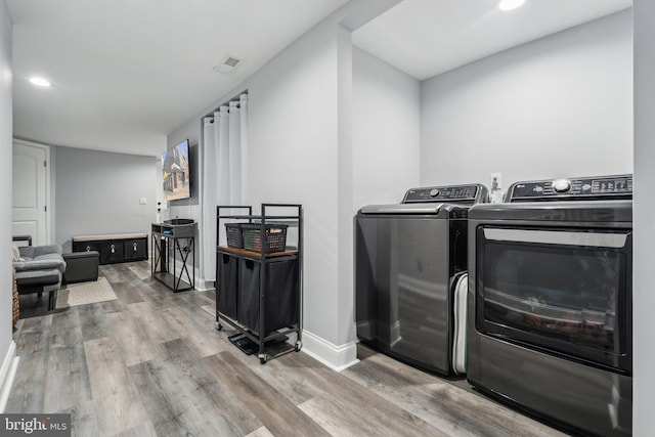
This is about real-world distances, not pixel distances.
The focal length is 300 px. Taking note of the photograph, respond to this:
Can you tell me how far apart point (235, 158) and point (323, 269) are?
1774 millimetres

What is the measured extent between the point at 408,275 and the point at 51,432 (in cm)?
193

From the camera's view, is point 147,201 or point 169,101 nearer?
point 169,101

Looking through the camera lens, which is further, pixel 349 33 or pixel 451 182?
pixel 451 182

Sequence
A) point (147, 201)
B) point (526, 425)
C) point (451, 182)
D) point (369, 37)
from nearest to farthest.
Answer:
point (526, 425)
point (369, 37)
point (451, 182)
point (147, 201)

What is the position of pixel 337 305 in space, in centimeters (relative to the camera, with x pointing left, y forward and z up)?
(-6, 192, -55)

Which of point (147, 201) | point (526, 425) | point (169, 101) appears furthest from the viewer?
point (147, 201)

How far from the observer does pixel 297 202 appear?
2.21m

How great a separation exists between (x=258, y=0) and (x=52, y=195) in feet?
19.7

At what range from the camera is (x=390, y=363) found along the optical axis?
1983 millimetres

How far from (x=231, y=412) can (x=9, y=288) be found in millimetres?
1673

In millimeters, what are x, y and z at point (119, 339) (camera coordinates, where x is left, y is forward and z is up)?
(1613, 2355, -935)

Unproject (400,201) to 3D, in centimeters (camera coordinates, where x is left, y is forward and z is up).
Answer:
(-62, 258, 15)

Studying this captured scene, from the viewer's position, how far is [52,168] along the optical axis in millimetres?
5555

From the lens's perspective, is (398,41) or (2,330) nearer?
(2,330)

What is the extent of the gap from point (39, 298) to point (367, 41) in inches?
173

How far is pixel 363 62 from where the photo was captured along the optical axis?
91.4 inches

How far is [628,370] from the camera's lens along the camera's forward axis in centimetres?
118

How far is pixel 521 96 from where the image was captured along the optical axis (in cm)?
220

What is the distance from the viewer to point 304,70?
213 cm

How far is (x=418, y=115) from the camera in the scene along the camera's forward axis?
2.78 m

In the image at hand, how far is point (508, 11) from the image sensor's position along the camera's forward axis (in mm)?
1873

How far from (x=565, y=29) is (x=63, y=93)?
14.7 feet
